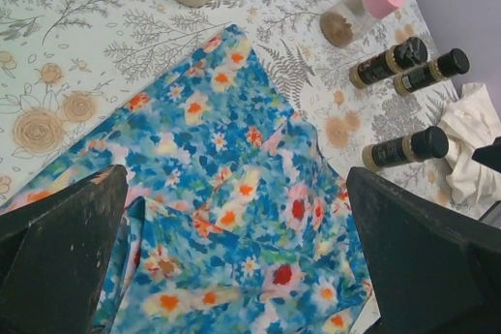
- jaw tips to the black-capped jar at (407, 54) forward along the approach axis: 12.1 in
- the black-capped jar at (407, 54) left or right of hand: right
